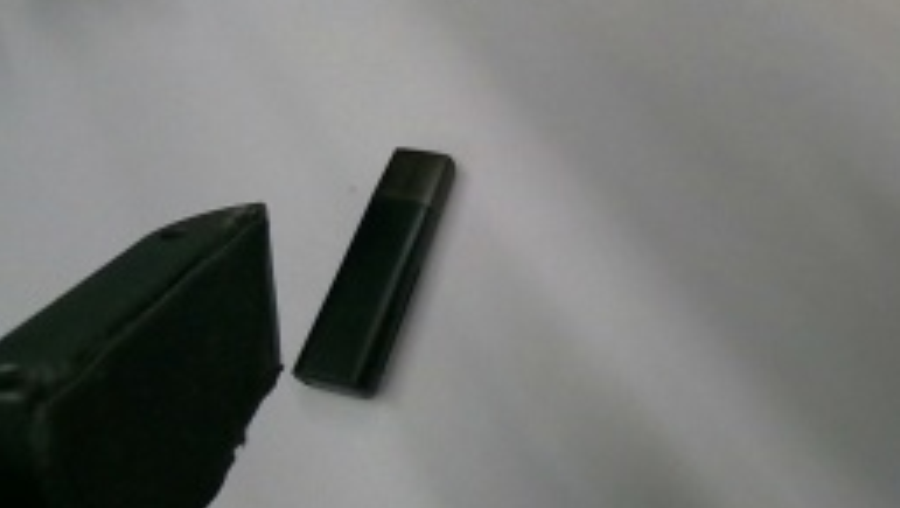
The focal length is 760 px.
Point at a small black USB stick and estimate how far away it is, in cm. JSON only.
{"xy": [351, 338], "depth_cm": 16.2}
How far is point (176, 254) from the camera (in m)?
0.074
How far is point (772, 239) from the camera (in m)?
0.174
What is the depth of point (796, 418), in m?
0.152
